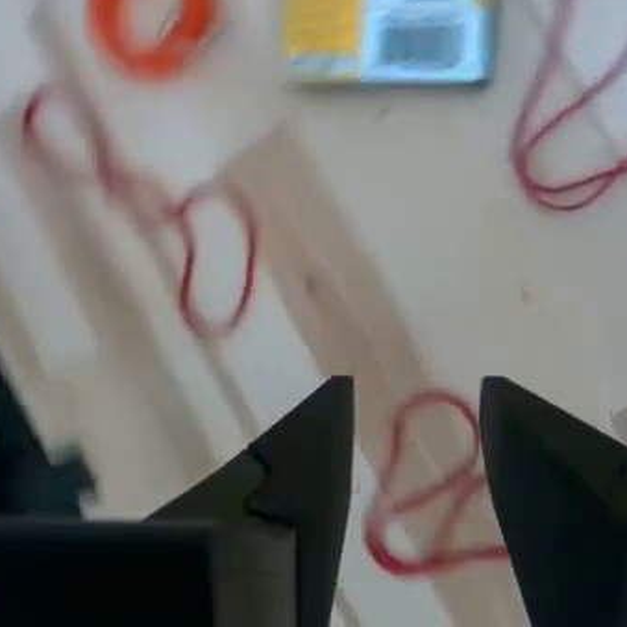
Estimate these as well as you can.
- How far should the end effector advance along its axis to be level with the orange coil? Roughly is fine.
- 0.16 m
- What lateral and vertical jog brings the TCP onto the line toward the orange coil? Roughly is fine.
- 0.09 m left / 0.06 m up
